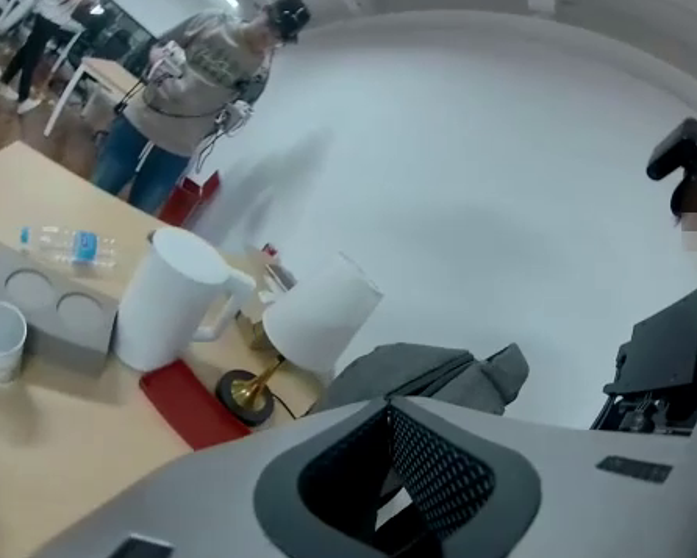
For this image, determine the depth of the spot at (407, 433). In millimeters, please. about 80 millimeters
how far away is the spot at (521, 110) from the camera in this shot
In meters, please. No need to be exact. about 0.65 meters
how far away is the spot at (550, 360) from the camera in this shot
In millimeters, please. about 447 millimeters
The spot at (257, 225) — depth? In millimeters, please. about 1168 millimeters
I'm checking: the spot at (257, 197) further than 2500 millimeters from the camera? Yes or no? no
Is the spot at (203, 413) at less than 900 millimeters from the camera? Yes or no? yes
